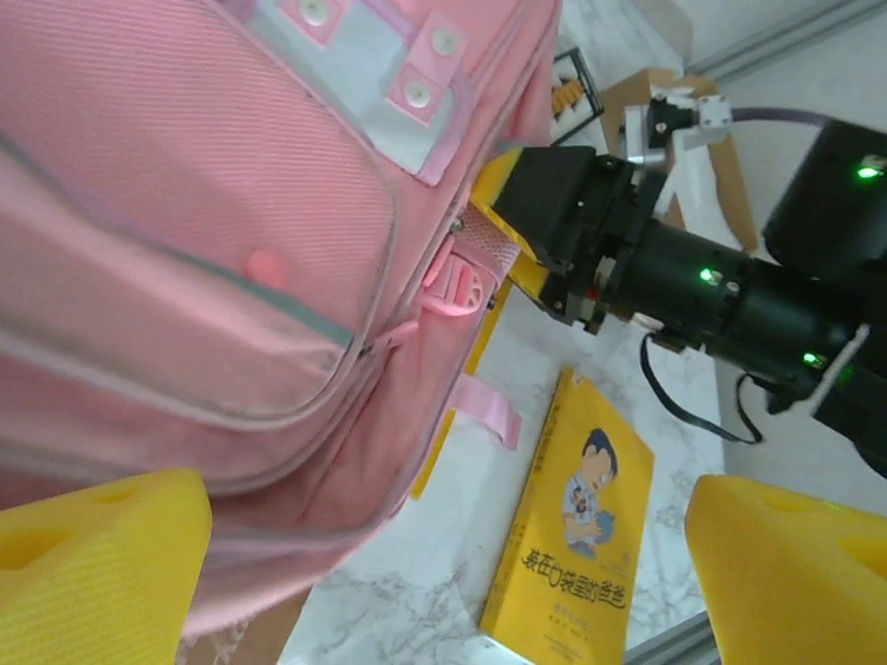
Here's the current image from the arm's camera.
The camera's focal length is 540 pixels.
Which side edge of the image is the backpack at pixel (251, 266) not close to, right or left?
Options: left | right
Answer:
right
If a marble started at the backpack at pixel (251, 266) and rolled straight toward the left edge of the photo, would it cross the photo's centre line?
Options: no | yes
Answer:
no
